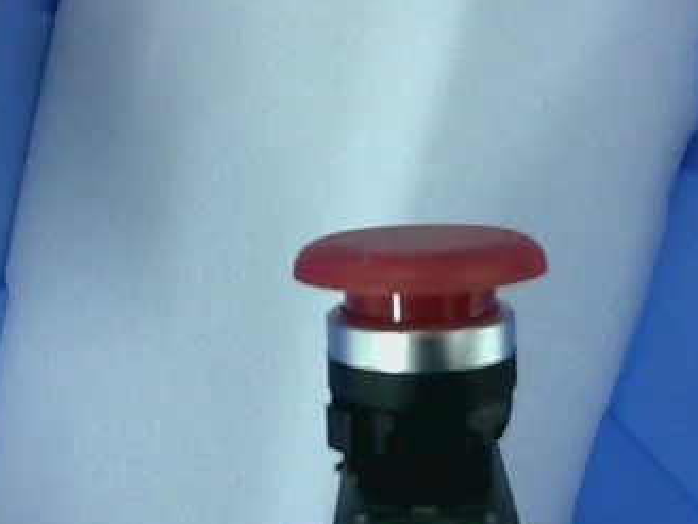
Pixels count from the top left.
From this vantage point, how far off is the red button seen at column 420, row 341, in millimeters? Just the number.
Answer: 154
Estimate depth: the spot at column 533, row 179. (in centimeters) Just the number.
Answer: 27.1
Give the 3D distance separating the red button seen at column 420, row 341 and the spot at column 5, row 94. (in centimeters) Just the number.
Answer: 12.6
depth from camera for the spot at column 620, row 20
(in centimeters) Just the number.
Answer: 26.5
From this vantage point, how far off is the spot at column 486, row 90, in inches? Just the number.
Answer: 10.4
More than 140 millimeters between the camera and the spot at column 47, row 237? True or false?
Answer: True.
